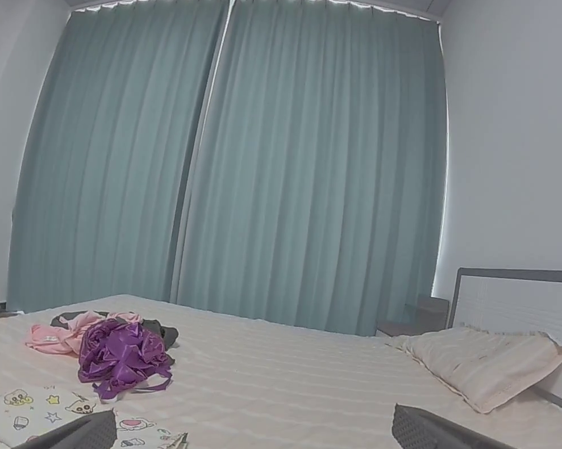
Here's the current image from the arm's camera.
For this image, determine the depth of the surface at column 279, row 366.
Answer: 2.8 feet.
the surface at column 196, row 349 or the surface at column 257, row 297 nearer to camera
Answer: The surface at column 196, row 349.
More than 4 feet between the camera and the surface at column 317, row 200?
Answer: Yep.
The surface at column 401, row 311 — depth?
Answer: 6.2 feet.
